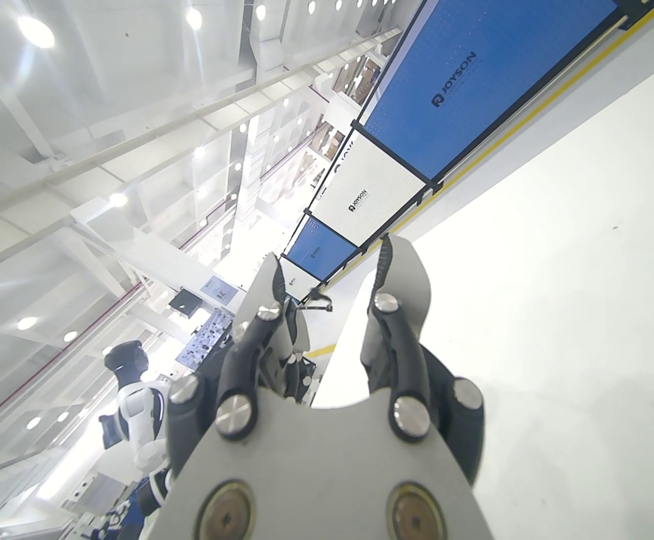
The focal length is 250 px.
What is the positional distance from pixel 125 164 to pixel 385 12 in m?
11.477

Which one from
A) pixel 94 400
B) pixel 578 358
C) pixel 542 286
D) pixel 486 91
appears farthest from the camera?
pixel 94 400

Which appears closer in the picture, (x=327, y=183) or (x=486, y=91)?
(x=486, y=91)

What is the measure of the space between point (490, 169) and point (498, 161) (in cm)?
6.3

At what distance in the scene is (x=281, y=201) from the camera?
8.543 m

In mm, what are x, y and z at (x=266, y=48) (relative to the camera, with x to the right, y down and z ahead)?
(-1972, -6399, 7025)

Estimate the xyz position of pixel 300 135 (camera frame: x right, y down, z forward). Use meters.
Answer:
(-1.168, -4.709, 8.857)

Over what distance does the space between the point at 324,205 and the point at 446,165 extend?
1.441 m

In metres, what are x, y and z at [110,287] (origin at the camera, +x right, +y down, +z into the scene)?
(-6.435, 0.876, 6.587)

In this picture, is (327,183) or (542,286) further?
(327,183)

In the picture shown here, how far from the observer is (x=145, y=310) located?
739.4 cm

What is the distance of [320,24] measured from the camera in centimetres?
814.2

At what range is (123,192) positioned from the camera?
5204mm

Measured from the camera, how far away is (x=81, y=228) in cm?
481.6

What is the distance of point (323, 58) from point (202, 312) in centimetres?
976.7

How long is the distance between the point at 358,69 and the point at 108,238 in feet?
33.676

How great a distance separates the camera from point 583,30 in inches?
55.53

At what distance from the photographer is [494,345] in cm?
25.4

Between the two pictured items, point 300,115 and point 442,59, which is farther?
point 300,115

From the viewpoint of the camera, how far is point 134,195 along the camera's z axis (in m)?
5.749

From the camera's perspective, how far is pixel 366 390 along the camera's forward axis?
40.4 centimetres

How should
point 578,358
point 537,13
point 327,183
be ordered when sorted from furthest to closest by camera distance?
point 327,183 → point 537,13 → point 578,358

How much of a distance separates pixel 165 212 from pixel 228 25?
534.0cm
